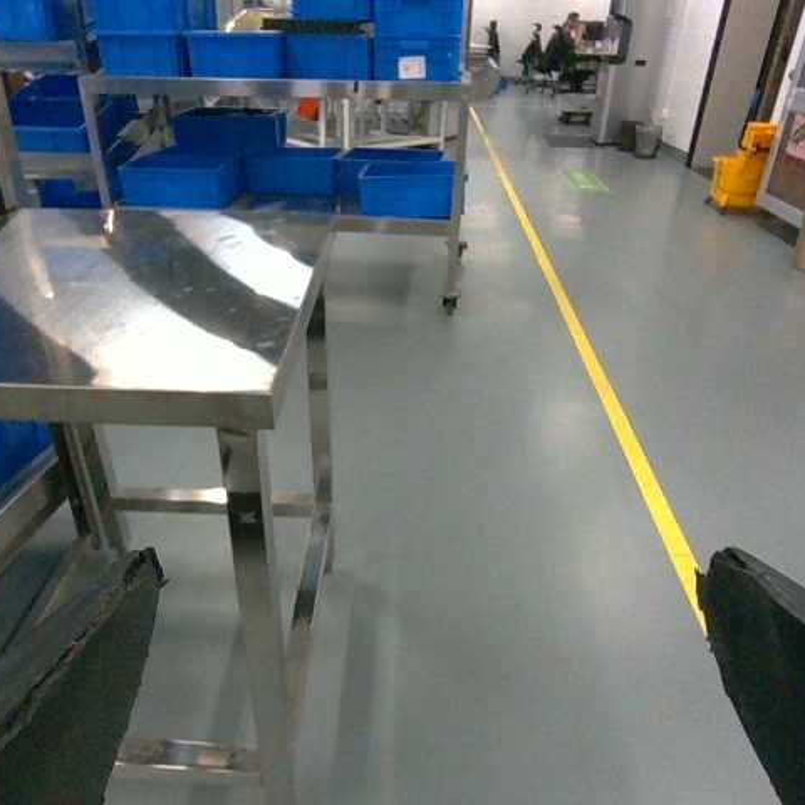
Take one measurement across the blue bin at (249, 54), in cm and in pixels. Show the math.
Physical span ≈ 34.2 cm
Edge pixels: (190, 54), (282, 54)
Span in pixels = 282 − 190 = 92 px
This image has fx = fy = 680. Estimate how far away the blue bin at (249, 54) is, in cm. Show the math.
Depth = focal length × physical span / span in pixels = 680 × 34.2 / 92 = 252.8 cm
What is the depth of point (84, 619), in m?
0.081
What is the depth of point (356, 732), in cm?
117.2
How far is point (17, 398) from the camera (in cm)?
59.5
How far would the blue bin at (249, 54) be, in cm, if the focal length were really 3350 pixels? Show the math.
Depth = focal length × physical span / span in pixels = 3350 × 34.2 / 92 = 1245.3 cm
